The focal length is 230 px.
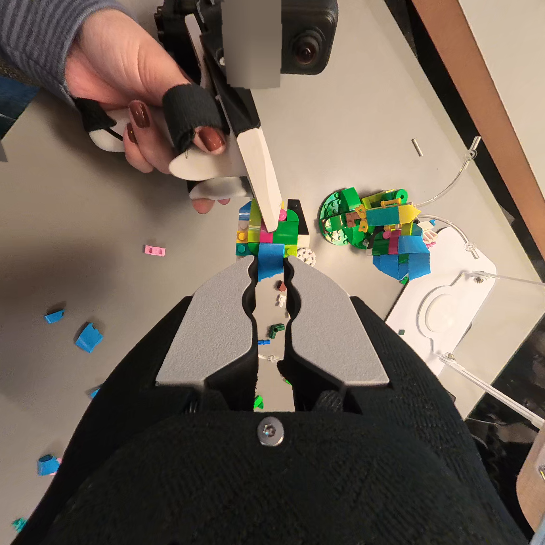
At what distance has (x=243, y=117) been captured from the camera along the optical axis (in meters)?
0.125

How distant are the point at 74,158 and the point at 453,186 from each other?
433 millimetres

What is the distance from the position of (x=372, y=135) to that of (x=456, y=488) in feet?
1.010

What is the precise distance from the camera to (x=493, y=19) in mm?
221

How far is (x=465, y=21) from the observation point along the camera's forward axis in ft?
0.701

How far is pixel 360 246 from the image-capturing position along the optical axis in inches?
11.27

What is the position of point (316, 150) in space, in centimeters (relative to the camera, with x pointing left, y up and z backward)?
(-4.8, 13.3, -24.9)

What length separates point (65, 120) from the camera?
0.183 metres

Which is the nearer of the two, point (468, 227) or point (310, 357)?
point (310, 357)

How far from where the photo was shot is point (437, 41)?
237 millimetres

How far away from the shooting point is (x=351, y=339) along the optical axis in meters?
0.076

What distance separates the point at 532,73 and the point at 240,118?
13.95 inches

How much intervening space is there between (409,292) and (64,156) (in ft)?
1.356

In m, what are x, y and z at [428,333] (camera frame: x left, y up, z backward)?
(-0.242, -0.095, -0.355)

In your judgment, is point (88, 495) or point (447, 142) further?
point (447, 142)

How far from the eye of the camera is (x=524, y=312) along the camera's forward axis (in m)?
0.432

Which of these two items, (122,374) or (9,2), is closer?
(122,374)

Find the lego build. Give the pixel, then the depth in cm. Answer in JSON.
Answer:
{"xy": [272, 233], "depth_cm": 14.5}
